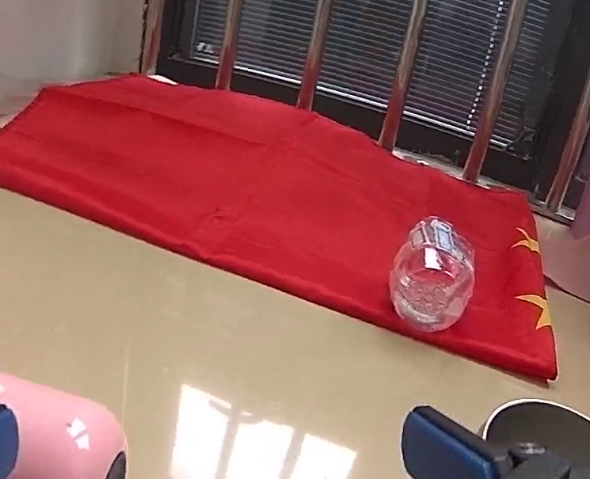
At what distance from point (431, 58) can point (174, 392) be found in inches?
26.16

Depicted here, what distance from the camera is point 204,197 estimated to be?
569mm

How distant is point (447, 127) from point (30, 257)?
2.088 feet

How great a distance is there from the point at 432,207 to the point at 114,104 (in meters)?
0.388

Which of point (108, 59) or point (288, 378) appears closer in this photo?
point (288, 378)

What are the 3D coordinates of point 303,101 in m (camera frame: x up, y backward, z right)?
(0.199, -0.840, 0.015)

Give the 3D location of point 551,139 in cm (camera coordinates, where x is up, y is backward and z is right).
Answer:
(15.0, -81.3, 38.5)

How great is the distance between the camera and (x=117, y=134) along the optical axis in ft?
2.064

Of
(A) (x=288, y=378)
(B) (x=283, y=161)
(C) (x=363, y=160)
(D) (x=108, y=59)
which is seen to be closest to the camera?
(A) (x=288, y=378)

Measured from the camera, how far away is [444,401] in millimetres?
397

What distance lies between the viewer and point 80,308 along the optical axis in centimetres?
40.0

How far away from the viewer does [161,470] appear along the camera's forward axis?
0.963ft

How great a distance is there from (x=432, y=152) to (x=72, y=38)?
0.599m

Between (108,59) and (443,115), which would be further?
(108,59)

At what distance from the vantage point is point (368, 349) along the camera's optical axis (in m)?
0.434

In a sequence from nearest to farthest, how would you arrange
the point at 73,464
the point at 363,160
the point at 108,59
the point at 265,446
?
the point at 73,464 → the point at 265,446 → the point at 363,160 → the point at 108,59

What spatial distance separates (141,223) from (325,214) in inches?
7.11

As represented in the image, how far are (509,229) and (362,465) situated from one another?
16.65 inches

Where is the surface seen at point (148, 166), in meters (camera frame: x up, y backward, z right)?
(0.076, -0.594, -0.150)

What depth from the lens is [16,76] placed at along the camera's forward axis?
2.547ft

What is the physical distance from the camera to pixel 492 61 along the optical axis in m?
0.812

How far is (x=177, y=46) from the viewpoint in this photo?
3.089 ft

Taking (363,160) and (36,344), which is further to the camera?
(363,160)
